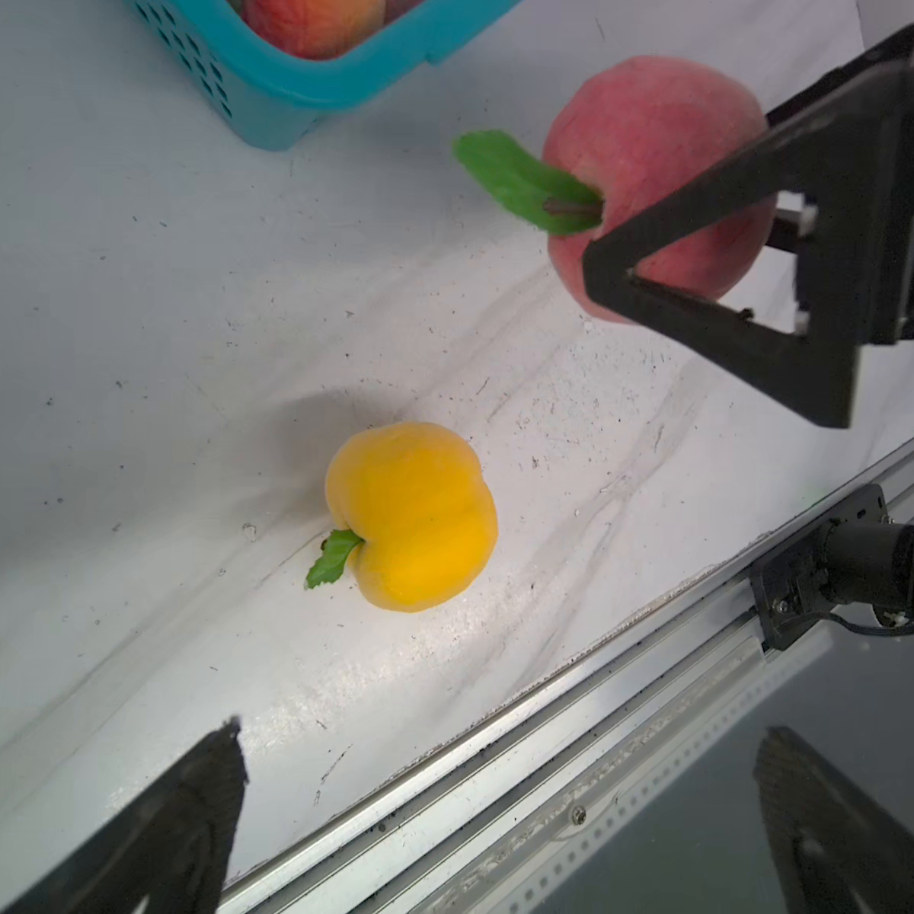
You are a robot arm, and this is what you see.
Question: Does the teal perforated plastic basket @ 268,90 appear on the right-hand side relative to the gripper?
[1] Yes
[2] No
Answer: 2

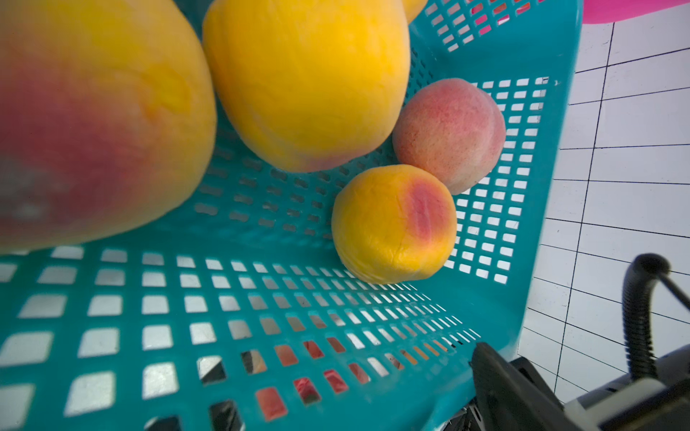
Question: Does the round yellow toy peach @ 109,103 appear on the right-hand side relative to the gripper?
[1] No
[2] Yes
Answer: 1

